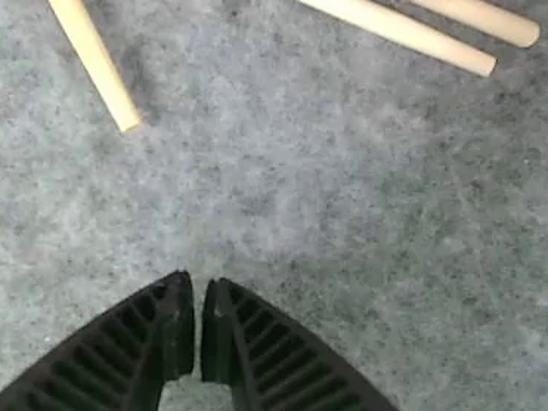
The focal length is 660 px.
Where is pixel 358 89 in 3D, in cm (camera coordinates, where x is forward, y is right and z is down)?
(17.9, 2.3, -3.1)

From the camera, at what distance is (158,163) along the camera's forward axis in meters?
0.18

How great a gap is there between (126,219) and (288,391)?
0.09m

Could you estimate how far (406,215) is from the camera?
7.12 inches

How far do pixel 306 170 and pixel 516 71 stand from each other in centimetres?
6.2

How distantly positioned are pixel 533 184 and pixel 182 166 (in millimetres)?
94

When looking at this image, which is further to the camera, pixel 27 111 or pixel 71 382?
pixel 27 111

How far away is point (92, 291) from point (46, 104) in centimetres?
5.1

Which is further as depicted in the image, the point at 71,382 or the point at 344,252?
the point at 344,252

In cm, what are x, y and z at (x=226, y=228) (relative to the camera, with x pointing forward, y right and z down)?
(17.8, -1.3, 0.6)

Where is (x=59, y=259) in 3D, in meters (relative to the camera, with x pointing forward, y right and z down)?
(0.174, -0.057, 0.014)

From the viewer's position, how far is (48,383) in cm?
10.1

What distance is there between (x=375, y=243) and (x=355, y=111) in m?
0.04

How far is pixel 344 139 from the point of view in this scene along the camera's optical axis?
0.18 meters

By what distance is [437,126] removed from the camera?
0.18m

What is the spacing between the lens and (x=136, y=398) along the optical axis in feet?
0.34

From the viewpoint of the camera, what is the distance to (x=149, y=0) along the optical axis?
176mm

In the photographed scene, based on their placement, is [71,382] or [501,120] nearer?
[71,382]

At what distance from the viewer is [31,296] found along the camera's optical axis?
17.3 centimetres

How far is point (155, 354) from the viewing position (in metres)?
0.12

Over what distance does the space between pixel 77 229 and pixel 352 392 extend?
99 mm
